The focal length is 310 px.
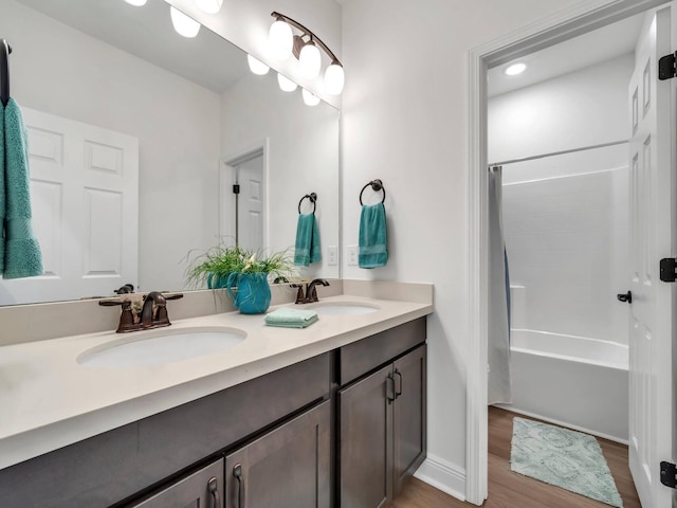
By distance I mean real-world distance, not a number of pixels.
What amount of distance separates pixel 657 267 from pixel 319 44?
1.85 metres

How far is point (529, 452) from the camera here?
1720mm

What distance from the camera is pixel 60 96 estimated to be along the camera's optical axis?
0.91m

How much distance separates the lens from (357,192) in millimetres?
1860

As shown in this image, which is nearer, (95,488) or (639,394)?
(95,488)

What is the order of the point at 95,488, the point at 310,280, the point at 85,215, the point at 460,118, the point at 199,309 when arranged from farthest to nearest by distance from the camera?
the point at 310,280 > the point at 460,118 > the point at 199,309 > the point at 85,215 > the point at 95,488

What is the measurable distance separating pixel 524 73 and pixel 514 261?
1551 millimetres

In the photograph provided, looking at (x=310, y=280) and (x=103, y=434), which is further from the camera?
(x=310, y=280)

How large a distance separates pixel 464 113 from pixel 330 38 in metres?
1.02

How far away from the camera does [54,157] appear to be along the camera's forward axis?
90 centimetres

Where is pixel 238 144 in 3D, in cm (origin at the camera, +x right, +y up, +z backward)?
(-45, 49, -138)

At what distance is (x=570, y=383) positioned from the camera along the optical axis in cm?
199

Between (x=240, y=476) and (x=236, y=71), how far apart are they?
4.90 ft

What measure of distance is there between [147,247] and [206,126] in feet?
1.77

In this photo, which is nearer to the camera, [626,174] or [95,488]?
[95,488]

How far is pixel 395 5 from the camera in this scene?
1692mm

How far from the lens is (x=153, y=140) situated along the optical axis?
1.12 meters

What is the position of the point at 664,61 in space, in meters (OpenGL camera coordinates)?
(1.19, 0.70, -1.13)

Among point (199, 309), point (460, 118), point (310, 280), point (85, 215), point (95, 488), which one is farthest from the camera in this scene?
point (310, 280)

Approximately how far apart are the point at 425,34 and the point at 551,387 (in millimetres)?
2283

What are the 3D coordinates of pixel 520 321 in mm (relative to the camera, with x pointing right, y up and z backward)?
(1618, -595, -2754)

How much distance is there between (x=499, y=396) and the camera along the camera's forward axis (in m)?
2.15

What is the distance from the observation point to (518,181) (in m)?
2.87
